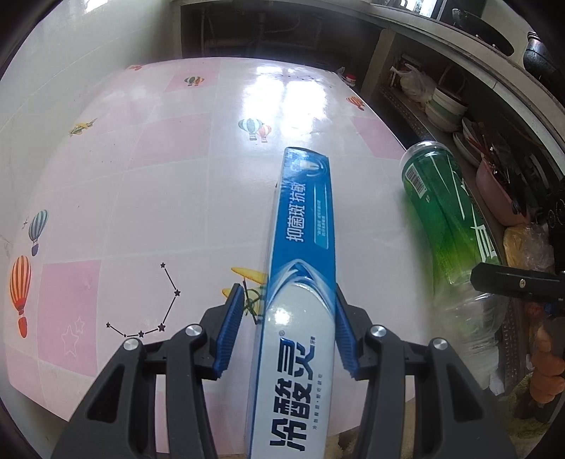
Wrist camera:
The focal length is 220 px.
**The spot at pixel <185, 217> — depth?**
16.7 centimetres.

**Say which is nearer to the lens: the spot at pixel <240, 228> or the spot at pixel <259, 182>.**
The spot at pixel <240, 228>.

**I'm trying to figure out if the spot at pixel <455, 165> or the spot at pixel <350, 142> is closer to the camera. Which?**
The spot at pixel <455, 165>.

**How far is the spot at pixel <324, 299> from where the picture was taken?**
10.6 centimetres.

